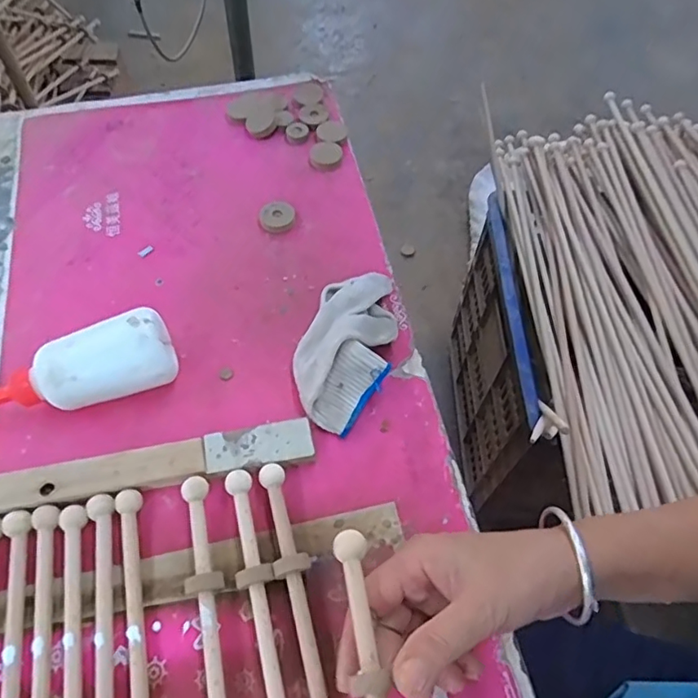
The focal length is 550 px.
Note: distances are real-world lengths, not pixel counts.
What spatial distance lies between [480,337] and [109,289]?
68.5 centimetres

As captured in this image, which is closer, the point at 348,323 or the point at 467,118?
the point at 348,323

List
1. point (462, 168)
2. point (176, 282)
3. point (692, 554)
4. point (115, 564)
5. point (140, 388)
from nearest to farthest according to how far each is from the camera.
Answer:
point (692, 554), point (115, 564), point (140, 388), point (176, 282), point (462, 168)

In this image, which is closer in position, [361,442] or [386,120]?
[361,442]

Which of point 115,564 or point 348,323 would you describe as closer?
point 115,564

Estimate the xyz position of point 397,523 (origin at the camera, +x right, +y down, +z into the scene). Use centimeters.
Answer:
(3.6, 12.9, 40.5)

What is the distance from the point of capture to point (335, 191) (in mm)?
580

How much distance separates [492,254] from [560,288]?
15.0cm

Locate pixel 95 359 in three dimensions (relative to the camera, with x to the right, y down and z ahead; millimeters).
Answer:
(-189, 8, 412)

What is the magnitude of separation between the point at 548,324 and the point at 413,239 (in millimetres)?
651

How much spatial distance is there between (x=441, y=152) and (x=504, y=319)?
852mm

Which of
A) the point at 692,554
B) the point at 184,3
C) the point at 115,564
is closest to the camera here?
the point at 692,554

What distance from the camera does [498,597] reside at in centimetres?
29.9

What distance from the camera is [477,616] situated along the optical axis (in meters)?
0.294

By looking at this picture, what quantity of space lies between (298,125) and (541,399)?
1.536 ft

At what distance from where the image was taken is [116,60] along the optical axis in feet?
5.139

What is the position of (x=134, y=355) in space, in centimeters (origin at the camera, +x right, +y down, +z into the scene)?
(-16.3, 0.5, 41.8)

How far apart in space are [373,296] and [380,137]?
3.927 ft

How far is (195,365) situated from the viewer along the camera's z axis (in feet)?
1.548

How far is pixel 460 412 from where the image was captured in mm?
1145

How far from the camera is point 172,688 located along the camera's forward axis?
35.1cm

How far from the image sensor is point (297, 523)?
40.6 centimetres

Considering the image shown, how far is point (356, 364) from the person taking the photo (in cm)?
44.1
